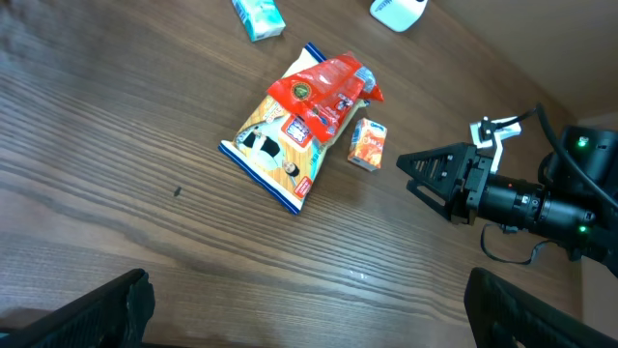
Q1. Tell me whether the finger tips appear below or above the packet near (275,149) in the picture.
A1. below

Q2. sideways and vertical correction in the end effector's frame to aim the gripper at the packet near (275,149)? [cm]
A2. left by 4.5 cm and down by 7.9 cm

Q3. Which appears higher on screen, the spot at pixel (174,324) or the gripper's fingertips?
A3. the gripper's fingertips

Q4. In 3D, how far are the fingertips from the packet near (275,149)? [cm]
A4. 32.6 cm

